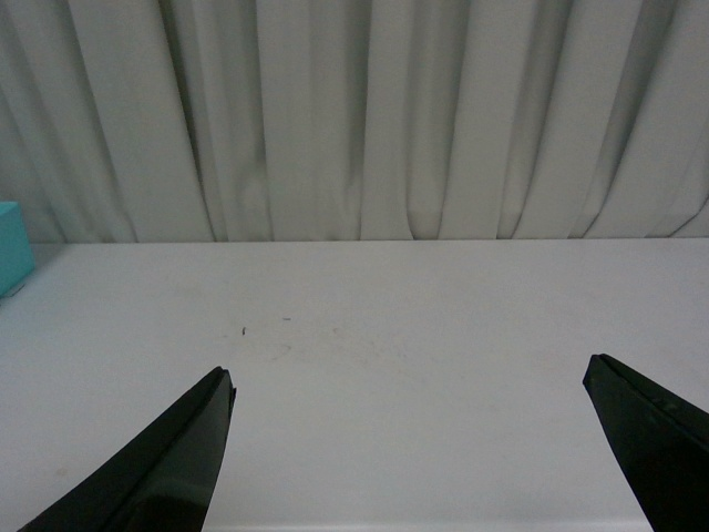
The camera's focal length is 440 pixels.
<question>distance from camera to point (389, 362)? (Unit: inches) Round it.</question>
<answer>about 19 in</answer>
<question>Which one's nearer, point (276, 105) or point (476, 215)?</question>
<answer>point (276, 105)</answer>
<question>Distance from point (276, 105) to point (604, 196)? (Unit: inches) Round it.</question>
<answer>about 19 in</answer>
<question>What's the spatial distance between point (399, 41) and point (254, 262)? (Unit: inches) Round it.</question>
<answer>about 15 in</answer>
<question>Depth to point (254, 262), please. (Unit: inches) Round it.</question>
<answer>about 27 in</answer>
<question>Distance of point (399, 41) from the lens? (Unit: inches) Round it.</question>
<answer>about 20 in</answer>
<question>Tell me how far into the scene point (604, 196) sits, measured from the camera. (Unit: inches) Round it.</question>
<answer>about 25 in</answer>
